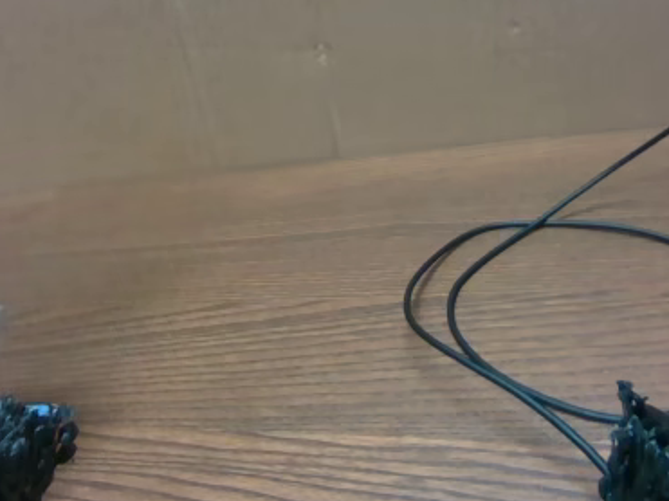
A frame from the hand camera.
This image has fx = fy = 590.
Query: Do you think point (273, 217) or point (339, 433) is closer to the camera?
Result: Closer: point (339, 433)
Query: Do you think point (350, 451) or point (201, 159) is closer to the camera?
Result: Closer: point (350, 451)
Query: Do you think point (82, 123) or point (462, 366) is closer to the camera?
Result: Closer: point (462, 366)
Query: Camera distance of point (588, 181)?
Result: It's roughly 49.3 cm from the lens.
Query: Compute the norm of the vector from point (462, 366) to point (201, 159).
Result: It comes to 44.3 cm.
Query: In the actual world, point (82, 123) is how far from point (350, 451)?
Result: Around 55.4 cm.
